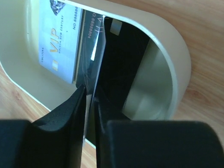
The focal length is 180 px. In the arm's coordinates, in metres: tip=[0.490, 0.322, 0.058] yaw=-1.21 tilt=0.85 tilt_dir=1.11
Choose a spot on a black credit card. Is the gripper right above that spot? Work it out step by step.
Black credit card: at (94, 52)
Spot straight below the gripper: (90, 88)
Error right in the picture ≈ 0.001 m
Error up in the picture ≈ 0.029 m
Picture right, in the arm's axes = (cos(yaw), sin(yaw)) = (cos(-1.21), sin(-1.21)) = (0.353, -0.936)
Picture up, in the arm's axes = (-sin(yaw), cos(yaw)) = (0.936, 0.353)
Move = error right · picture right + error up · picture up = 0.001 · (0.353, -0.936) + 0.029 · (0.936, 0.353) = (0.027, 0.009) m
Goal = tip + move = (0.490, 0.322) + (0.027, 0.009) = (0.517, 0.331) m
Length of the move = √(0.027² + 0.009²) = 0.028 m
Lined up (within 0.02 m)? 0.028 ≥ 0.02, so no
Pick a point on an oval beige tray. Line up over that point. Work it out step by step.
Oval beige tray: at (179, 57)
Spot straight below the gripper: (90, 88)
Error right in the picture ≈ 0.064 m
Error up in the picture ≈ 0.036 m
Picture right, in the arm's axes = (cos(yaw), sin(yaw)) = (cos(-1.21), sin(-1.21)) = (0.353, -0.936)
Picture up, in the arm's axes = (-sin(yaw), cos(yaw)) = (0.936, 0.353)
Move = error right · picture right + error up · picture up = 0.064 · (0.353, -0.936) + 0.036 · (0.936, 0.353) = (0.056, -0.047) m
Goal = tip + move = (0.490, 0.322) + (0.056, -0.047) = (0.546, 0.275) m
Length of the move = √(0.056² + (-0.047)²) = 0.073 m
Lined up already (within 0.02 m)? 0.073 ≥ 0.02, so no
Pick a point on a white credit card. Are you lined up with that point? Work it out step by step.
White credit card: at (55, 46)
Spot straight below the gripper: (90, 88)
Error right in the picture ≈ -0.056 m
Error up in the picture ≈ 0.025 m
Picture right, in the arm's axes = (cos(yaw), sin(yaw)) = (cos(-1.21), sin(-1.21)) = (0.353, -0.936)
Picture up, in the arm's axes = (-sin(yaw), cos(yaw)) = (0.936, 0.353)
Move = error right · picture right + error up · picture up = -0.056 · (0.353, -0.936) + 0.025 · (0.936, 0.353) = (0.004, 0.061) m
Goal = tip + move = (0.490, 0.322) + (0.004, 0.061) = (0.494, 0.383) m
Length of the move = √(0.004² + 0.061²) = 0.061 m
Lined up (within 0.02 m)? 0.061 ≥ 0.02, so no
